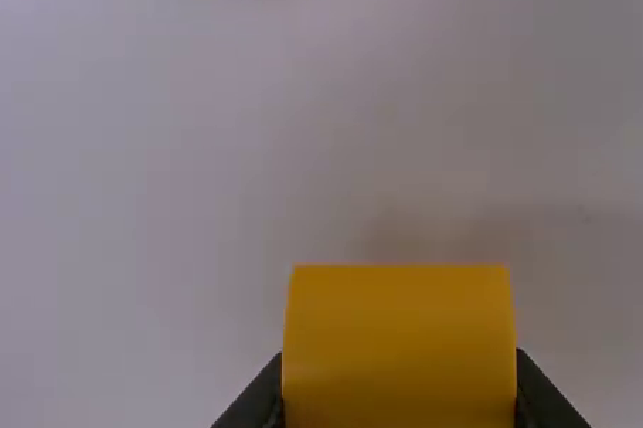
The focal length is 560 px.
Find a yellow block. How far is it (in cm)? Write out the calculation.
Position in the image: (401, 352)
Edge pixels: (283, 389), (514, 389)
Size in the image = 514 - 283 = 231 px
Real size: about 3.1 cm
Depth = focal length * real size / size in the image = 560 * 3.1 / 231 = 7.5 cm
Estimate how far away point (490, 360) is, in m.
0.074
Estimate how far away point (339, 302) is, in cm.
7.8
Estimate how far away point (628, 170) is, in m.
0.097
